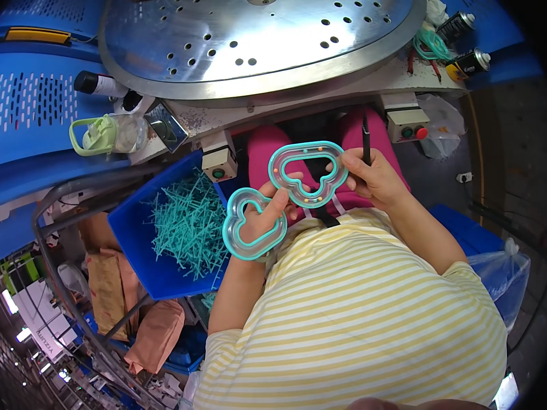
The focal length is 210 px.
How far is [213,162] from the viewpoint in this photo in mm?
558

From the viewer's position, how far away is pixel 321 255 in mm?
295

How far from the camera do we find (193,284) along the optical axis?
102.2cm

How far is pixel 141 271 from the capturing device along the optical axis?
97.8cm

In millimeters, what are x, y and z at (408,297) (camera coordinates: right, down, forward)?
(145, 94, 172)

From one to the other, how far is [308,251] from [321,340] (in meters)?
0.162

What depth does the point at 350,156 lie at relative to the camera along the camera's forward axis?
0.871 feet

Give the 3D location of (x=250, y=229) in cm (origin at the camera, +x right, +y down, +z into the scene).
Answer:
(-3.4, 3.6, 30.8)

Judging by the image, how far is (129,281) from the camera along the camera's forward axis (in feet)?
4.357

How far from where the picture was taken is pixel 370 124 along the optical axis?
0.462 m

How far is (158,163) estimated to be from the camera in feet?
5.345

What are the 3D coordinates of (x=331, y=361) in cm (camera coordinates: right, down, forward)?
(6.2, 15.3, 15.9)

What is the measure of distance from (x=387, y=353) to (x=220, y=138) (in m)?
0.599

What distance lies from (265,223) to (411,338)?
241 mm

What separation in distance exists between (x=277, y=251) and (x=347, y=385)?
0.292m

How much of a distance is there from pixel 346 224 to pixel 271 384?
265 mm

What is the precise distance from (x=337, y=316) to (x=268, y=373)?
3.77 inches

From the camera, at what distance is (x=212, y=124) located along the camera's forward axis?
0.505 m

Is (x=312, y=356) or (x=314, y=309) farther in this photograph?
(x=314, y=309)
